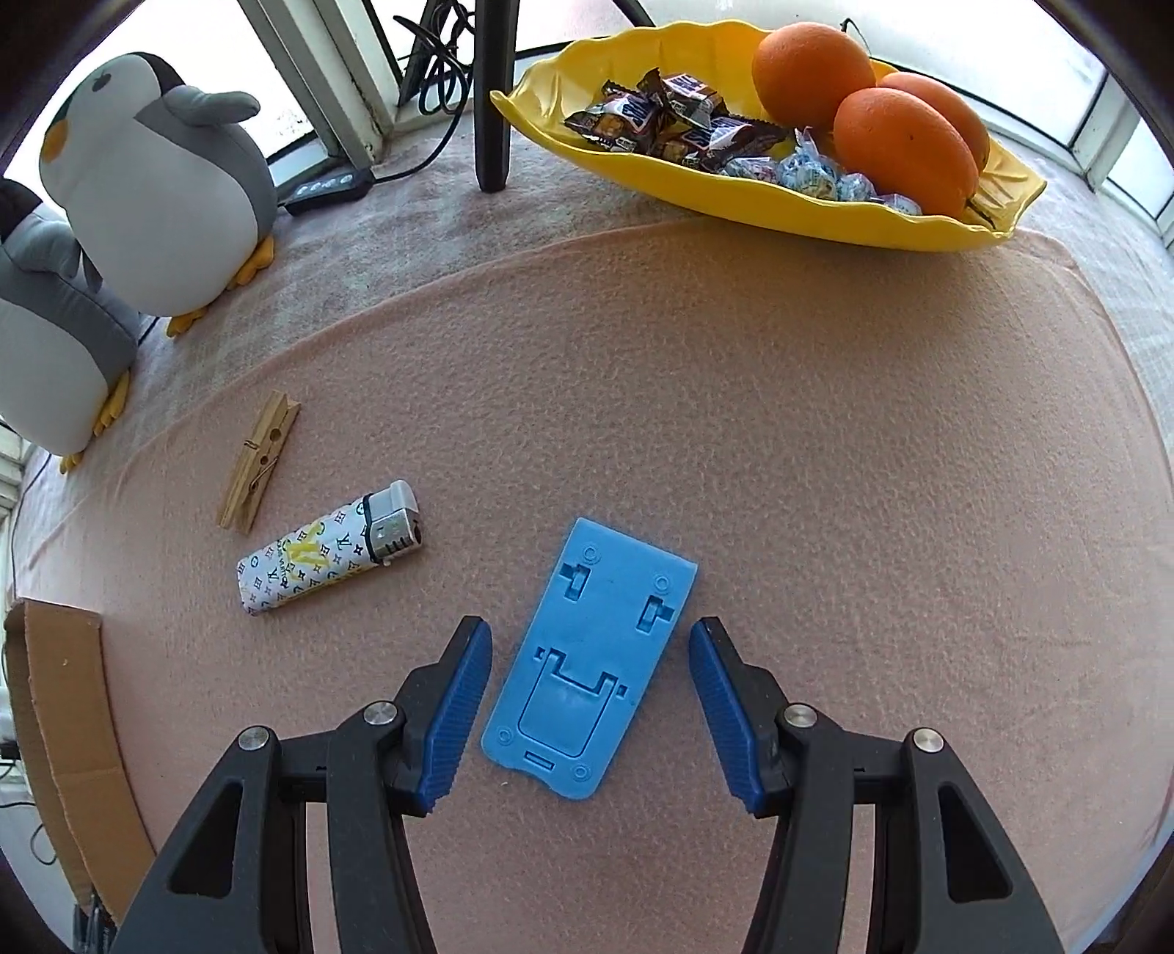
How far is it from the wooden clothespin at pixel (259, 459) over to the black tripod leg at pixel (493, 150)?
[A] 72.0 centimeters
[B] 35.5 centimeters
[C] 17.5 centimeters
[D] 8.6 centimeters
[C]

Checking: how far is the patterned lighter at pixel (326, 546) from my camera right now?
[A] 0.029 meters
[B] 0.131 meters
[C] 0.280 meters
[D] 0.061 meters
[B]

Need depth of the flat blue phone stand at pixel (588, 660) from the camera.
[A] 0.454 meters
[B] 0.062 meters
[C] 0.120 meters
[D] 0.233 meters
[C]

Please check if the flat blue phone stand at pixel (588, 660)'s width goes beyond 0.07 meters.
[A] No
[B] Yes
[A]

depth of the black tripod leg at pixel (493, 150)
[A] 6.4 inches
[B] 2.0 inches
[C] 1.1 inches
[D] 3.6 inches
[A]

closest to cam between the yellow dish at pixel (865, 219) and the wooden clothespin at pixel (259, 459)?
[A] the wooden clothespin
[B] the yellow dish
[B]

